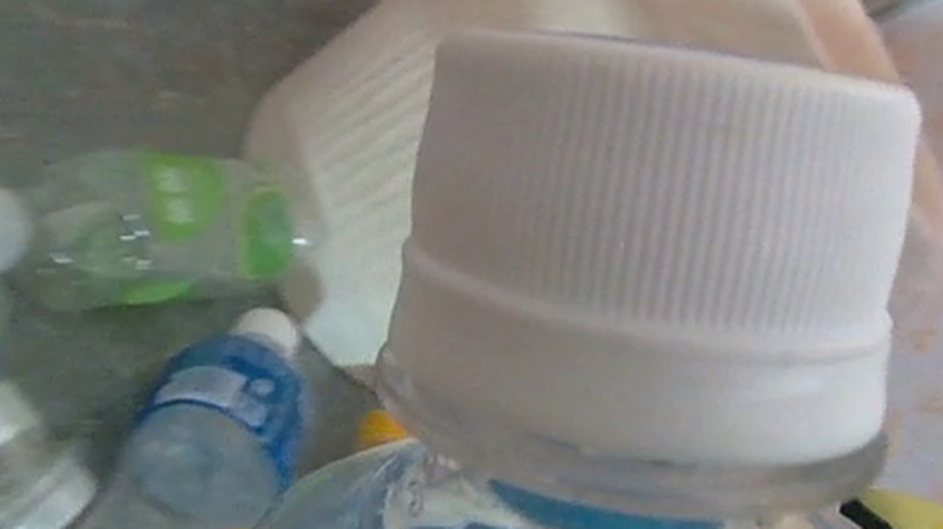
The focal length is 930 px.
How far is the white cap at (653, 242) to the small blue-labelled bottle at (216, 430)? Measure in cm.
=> 32.6 cm.
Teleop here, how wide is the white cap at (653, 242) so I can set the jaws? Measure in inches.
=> 1.4 in.
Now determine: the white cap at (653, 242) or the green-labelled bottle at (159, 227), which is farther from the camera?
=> The green-labelled bottle.
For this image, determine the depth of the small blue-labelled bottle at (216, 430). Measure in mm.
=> 346 mm.
